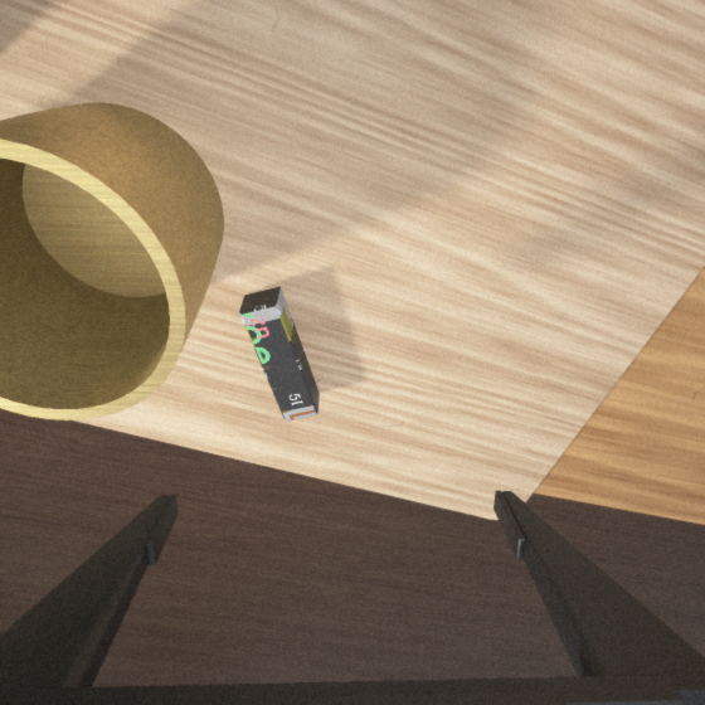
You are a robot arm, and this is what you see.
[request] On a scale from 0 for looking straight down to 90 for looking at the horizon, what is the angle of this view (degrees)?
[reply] 33 deg
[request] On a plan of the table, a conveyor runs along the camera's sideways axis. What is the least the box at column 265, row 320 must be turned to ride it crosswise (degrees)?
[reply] 13 deg
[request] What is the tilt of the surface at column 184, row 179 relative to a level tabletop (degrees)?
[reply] 88 deg
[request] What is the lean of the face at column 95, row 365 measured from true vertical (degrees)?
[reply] 1 deg
